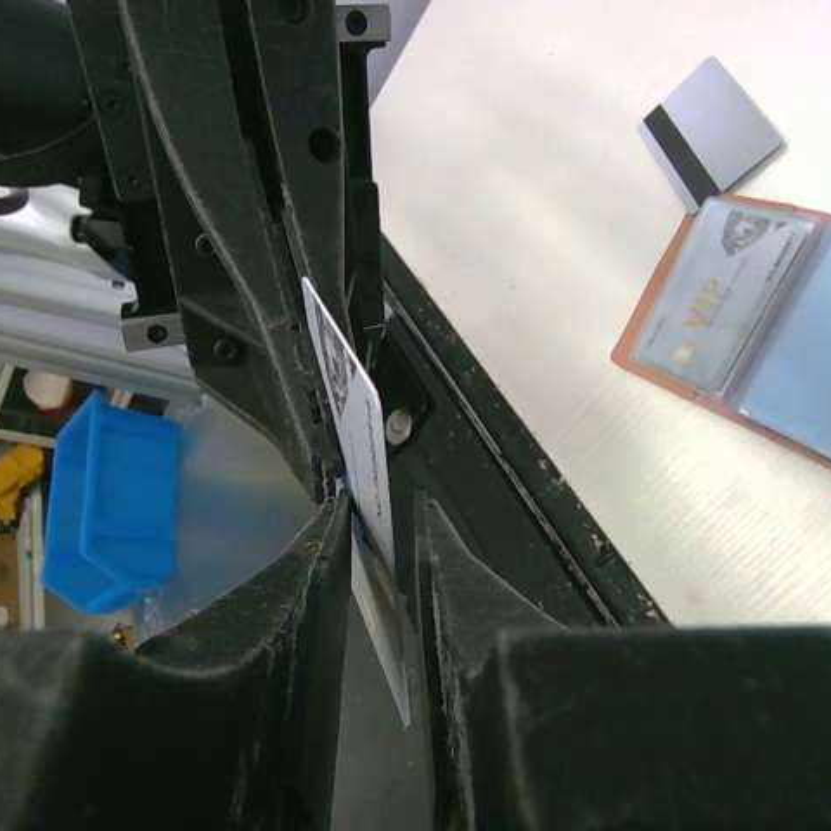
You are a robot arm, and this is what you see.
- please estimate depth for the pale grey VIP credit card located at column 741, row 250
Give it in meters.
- 0.335 metres
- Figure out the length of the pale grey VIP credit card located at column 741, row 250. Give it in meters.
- 0.092 metres
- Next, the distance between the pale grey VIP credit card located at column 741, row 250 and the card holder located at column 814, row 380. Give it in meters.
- 0.078 metres
